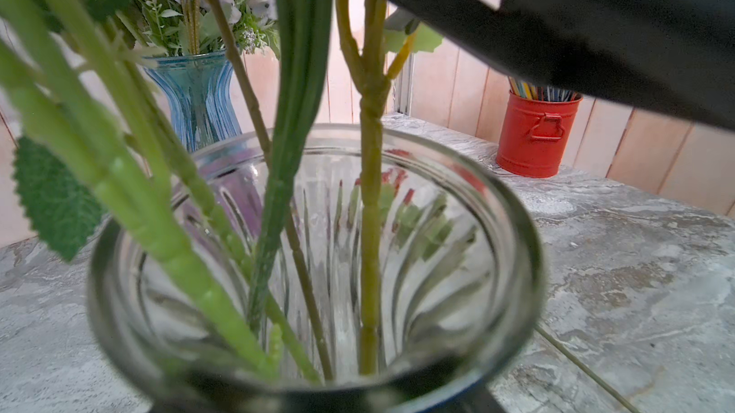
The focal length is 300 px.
hand-cam up/down offset from the gripper axis to the tall vase at pixel (192, 78) - up by 3 centimeters
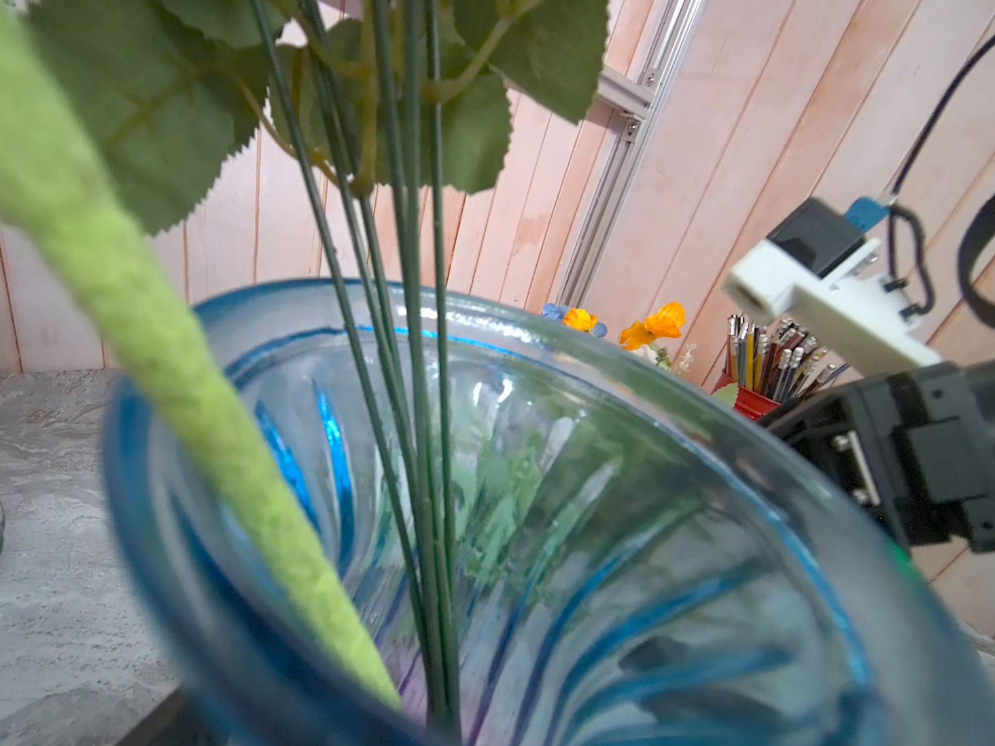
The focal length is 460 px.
hand-cam up/down offset from the gripper axis to the blue vase at pixel (641, 703) - down by 1 centimeter
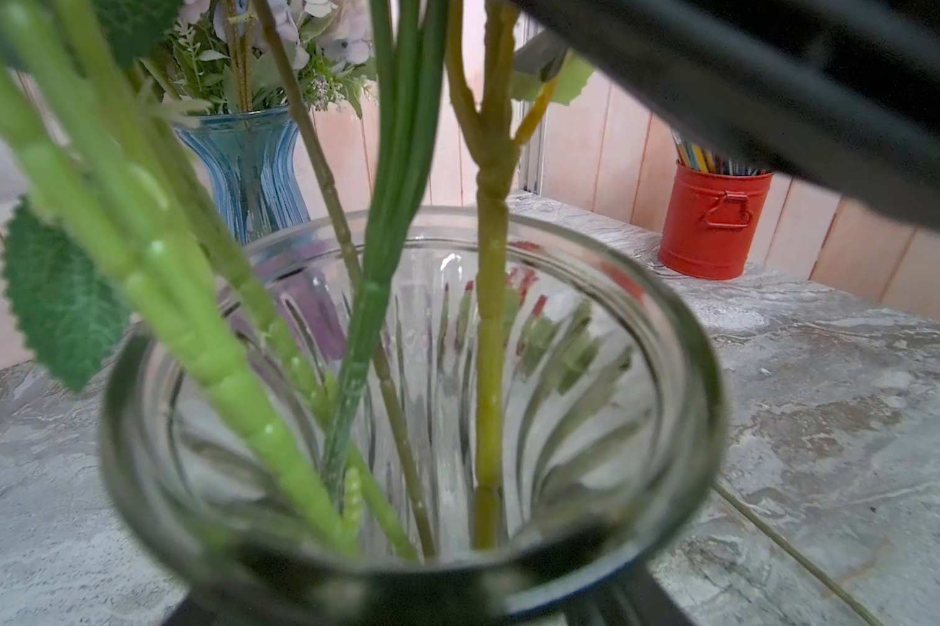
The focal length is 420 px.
hand-cam up/down offset from the gripper axis to the tall vase at pixel (243, 144) - up by 3 centimeters
